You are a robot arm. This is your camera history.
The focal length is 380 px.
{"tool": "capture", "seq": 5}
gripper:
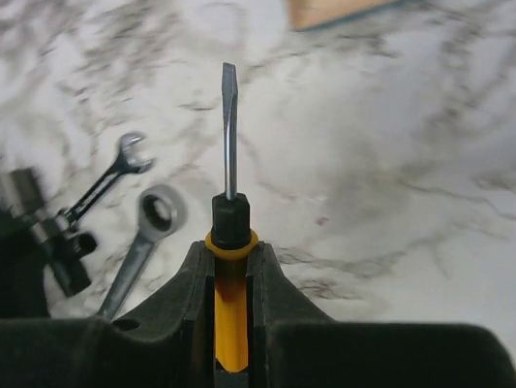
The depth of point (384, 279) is 21.4cm.
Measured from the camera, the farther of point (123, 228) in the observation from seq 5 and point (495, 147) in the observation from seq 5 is point (123, 228) in the observation from seq 5.
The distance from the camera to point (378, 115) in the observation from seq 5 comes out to 18.3cm.
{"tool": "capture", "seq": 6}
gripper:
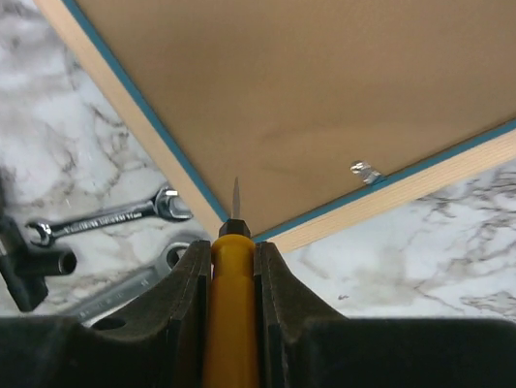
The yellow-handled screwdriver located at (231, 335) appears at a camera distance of 10.0cm.
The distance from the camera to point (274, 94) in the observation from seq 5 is 20.4cm.
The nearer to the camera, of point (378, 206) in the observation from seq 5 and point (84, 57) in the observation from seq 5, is point (378, 206) in the observation from seq 5.
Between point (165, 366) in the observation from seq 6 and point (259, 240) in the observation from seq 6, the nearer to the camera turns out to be point (165, 366) in the observation from seq 6.
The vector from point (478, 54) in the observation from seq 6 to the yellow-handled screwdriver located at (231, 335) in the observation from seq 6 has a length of 17.7cm.
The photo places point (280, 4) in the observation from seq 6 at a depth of 19.2cm.
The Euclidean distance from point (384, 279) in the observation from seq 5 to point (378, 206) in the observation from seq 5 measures 4.5cm.
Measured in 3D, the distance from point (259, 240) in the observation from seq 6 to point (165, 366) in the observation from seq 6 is 18.2cm.
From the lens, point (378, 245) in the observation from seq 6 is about 25.4cm away.
